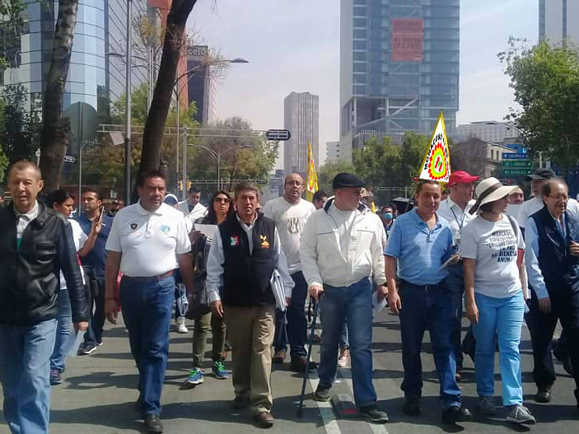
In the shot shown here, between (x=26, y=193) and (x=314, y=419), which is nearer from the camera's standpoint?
(x=26, y=193)

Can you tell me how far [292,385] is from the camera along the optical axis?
295 inches

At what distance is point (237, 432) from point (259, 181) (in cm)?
6647

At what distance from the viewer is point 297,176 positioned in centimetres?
852

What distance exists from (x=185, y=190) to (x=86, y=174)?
57.4ft

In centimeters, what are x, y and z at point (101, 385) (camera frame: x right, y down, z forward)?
(-189, 169, 746)

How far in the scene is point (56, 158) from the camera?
12.4 meters

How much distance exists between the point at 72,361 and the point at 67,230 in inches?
160

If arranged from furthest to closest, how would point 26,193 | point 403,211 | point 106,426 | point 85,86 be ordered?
point 85,86
point 403,211
point 106,426
point 26,193

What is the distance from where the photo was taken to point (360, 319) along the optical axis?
20.5 ft

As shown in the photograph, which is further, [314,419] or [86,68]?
[86,68]

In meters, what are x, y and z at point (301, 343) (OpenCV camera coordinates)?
(0.14, 1.40, 8.29)

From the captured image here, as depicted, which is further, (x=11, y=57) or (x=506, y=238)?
(x=11, y=57)

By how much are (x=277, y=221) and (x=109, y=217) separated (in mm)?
2808

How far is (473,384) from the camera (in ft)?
24.9

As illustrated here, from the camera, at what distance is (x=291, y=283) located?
6.64 metres

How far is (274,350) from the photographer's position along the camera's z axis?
28.9 feet

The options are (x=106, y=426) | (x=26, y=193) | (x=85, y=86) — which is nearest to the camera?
(x=26, y=193)

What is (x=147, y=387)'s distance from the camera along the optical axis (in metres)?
5.86

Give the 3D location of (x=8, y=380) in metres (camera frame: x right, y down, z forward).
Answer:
(-1.83, 1.06, 4.84)

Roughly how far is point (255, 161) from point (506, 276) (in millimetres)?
71341

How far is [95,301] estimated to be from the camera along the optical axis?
30.8ft

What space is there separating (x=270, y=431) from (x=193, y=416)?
792mm
